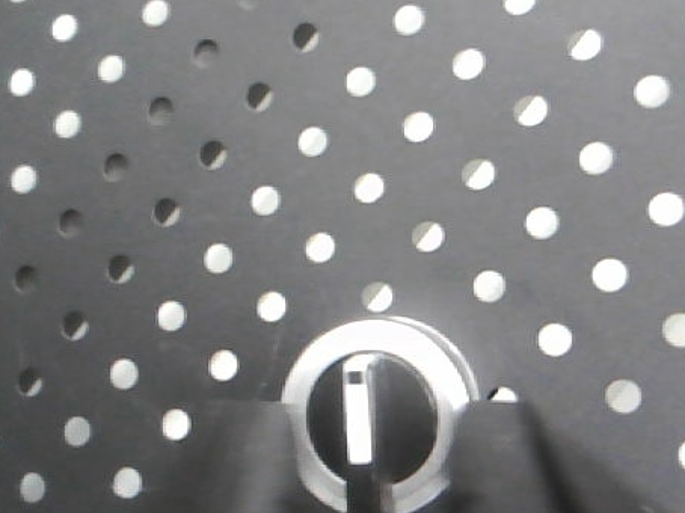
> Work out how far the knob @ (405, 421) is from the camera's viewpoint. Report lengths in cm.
13.6 centimeters
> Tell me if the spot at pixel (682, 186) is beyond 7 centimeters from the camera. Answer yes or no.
yes
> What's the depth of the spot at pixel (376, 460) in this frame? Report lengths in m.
0.123 meters
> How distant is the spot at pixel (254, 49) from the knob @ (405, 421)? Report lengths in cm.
8.4 centimeters
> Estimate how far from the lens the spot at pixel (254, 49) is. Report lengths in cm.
16.1 centimeters
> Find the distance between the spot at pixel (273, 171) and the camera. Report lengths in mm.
159 millimeters
